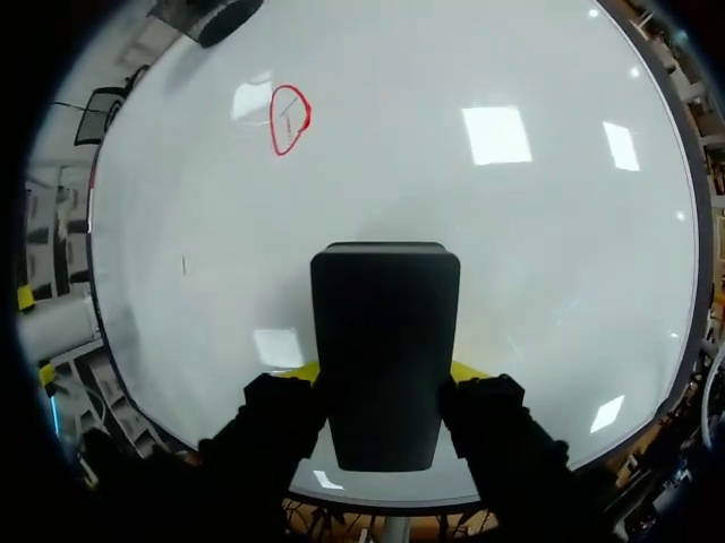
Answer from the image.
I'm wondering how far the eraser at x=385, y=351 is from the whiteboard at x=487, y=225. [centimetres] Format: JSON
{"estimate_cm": 7.0}
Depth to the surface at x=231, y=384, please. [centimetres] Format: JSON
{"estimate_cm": 14.1}
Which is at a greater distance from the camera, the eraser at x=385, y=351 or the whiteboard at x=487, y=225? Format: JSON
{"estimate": "whiteboard"}
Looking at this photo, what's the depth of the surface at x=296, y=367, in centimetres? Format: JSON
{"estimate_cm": 12.6}
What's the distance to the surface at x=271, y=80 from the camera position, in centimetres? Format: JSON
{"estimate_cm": 10.2}
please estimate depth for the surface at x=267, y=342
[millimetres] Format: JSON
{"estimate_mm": 126}
